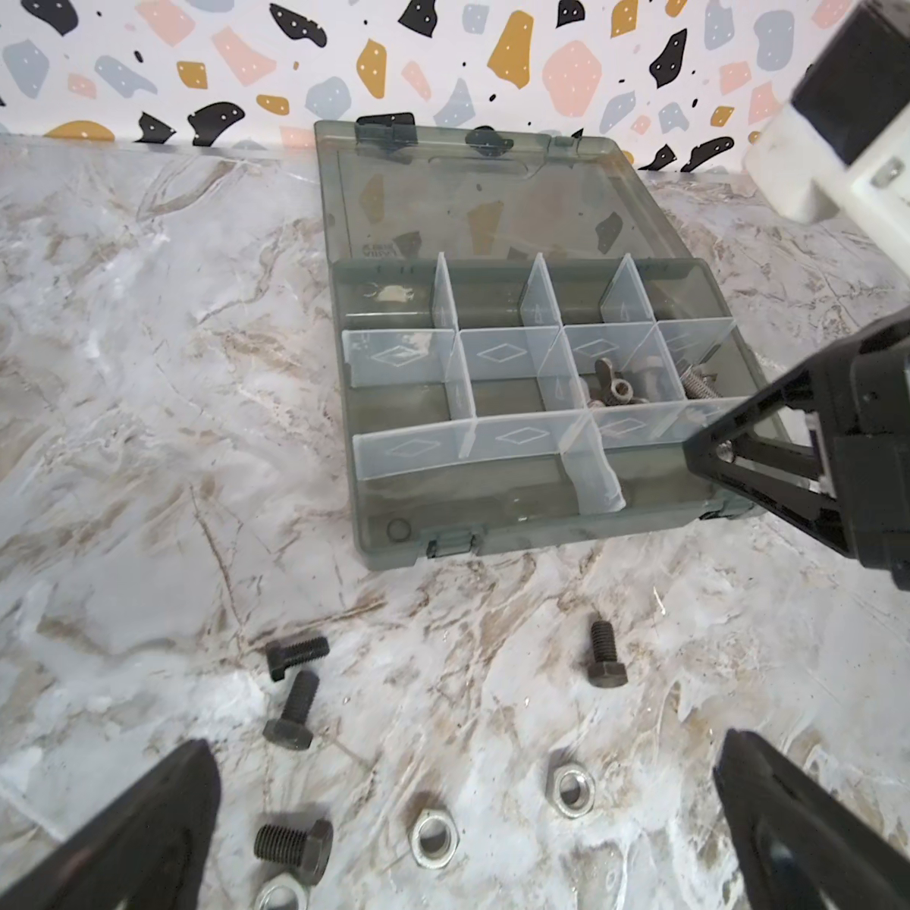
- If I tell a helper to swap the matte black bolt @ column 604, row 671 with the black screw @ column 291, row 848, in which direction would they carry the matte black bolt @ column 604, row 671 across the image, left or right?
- left
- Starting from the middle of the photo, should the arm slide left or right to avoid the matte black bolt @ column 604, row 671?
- left
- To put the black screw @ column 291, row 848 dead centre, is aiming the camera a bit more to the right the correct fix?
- no
